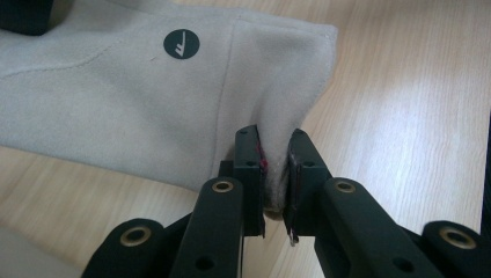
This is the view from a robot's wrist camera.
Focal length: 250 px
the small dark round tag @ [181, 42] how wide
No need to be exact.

About 3 centimeters.

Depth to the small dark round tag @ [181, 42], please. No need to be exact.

About 19 centimeters.

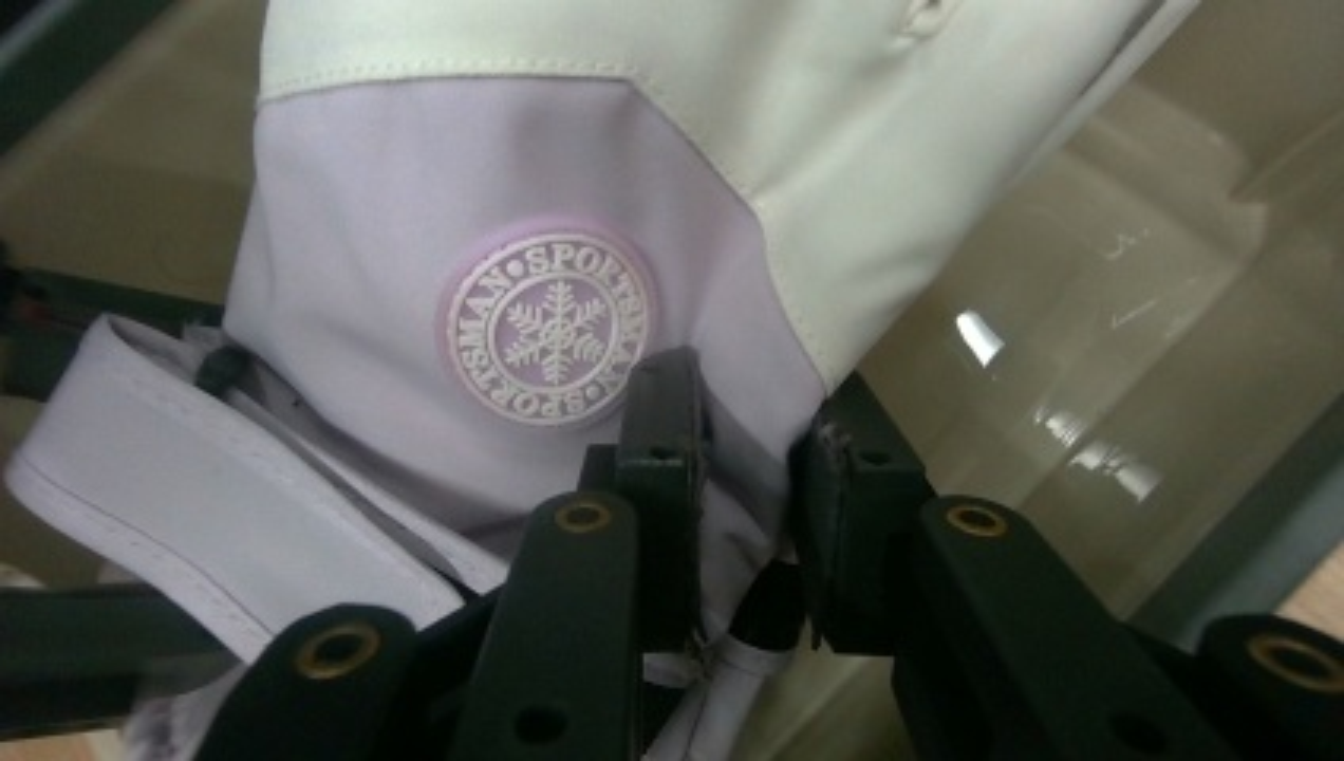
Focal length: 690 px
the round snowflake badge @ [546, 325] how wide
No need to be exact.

About 2 centimeters.

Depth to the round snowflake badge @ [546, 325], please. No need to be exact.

About 8 centimeters.

